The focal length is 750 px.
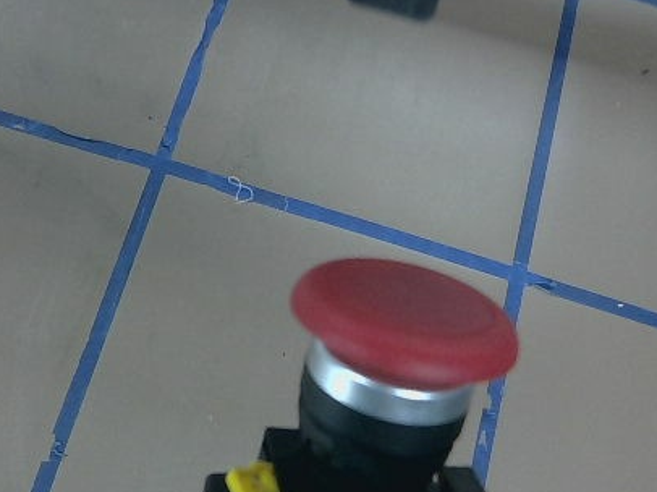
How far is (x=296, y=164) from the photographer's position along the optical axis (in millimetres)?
486

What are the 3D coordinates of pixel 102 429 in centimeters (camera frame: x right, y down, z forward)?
(-12.9, 10.5, 42.1)

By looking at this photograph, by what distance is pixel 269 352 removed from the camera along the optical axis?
44.8 centimetres

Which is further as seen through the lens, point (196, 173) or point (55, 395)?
point (196, 173)

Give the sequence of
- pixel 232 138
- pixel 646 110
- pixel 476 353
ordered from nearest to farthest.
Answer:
pixel 476 353 → pixel 232 138 → pixel 646 110

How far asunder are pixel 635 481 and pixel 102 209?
1.185ft

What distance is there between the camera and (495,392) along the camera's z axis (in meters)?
0.463

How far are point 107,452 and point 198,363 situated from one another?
7.1 centimetres

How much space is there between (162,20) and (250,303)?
0.204 metres

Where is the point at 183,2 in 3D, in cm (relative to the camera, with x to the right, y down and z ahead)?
(-9.9, -16.7, 50.8)

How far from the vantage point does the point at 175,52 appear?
49.7cm

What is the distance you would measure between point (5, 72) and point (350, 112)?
226 mm

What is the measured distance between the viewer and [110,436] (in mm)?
421

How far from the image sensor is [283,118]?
19.46 inches

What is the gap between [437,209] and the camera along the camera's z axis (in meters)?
0.492

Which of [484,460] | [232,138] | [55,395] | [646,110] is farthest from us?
[646,110]

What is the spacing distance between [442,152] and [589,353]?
0.157m

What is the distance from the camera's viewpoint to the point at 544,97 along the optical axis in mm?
528

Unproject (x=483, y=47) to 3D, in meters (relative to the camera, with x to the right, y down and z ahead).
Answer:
(0.107, -0.138, 0.532)

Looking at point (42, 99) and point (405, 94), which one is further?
point (405, 94)

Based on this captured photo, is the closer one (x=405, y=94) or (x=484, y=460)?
(x=484, y=460)

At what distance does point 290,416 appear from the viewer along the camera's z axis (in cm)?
43.9

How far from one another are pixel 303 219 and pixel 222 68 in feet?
0.385
